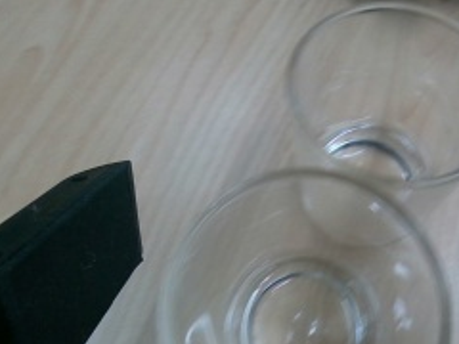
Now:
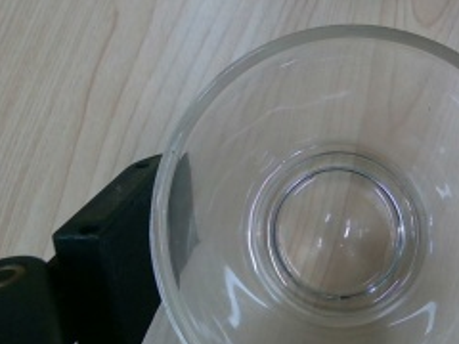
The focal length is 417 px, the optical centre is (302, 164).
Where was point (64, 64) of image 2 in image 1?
[166, 60]
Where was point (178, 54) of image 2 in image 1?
[252, 60]
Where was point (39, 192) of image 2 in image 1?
[137, 141]
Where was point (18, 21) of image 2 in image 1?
[135, 32]
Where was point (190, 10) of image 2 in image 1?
[262, 35]
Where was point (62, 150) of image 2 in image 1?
[159, 114]
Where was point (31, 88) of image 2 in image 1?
[140, 73]
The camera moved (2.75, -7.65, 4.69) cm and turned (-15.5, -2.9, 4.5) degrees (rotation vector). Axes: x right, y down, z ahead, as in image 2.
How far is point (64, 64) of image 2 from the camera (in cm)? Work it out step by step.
In image 1: (166, 60)
Lens distortion: small
With the camera's turn undone = (166, 60) rotated by (15.5, 2.9, -4.5) degrees = (163, -57)
Disparity in y = -57 - 64 = -121 px
Pixels from centre = -57 - 164 = -221 px
Depth = (focal length * move down - pixels from centre * move ahead) / disparity = (417 * (-7.65) - (-221) * 4.69) / (-121) = (-3190.05 - (-1036.49)) / (-121) = -2153.56 / (-121) = 17.8 cm
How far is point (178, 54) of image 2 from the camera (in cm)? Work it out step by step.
In image 1: (252, 60)
Lens distortion: small
With the camera's turn undone = (252, 60) rotated by (15.5, 2.9, -4.5) degrees = (255, -67)
Disparity in y = -67 - 54 = -121 px
Pixels from centre = -67 - 164 = -231 px
Depth = (focal length * move down - pixels from centre * move ahead) / disparity = (417 * (-7.65) - (-231) * 4.69) / (-121) = (-3190.05 - (-1083.39)) / (-121) = -2106.66 / (-121) = 17.4 cm
